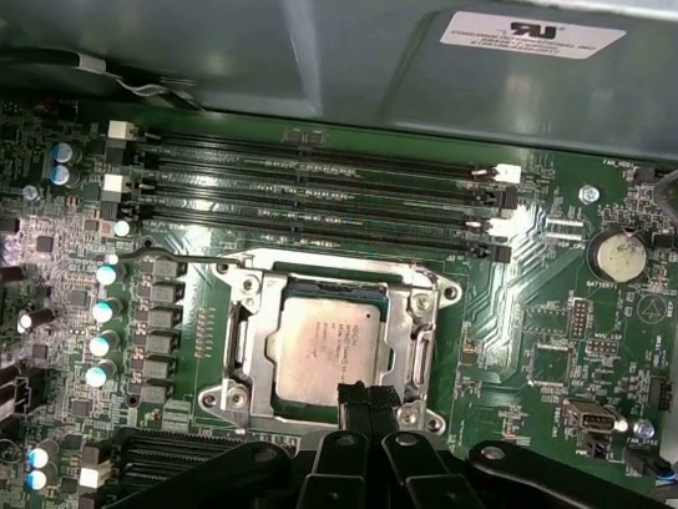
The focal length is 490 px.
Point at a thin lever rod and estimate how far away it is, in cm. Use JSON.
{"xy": [205, 258], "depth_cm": 19.0}
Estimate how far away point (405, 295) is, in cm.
19.7
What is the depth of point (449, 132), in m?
0.20
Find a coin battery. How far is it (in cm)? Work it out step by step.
Location: (621, 253)
Opposite edges: (587, 256), (647, 256)
Apparent size = 647 - 587 = 60 px
Physical size ≈ 2.3 cm
Distance = focal length * physical size / apparent size = 490 * 2.3 / 60 = 18.8 cm
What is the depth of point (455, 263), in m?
0.20
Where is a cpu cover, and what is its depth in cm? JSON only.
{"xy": [251, 341], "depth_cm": 19.6}
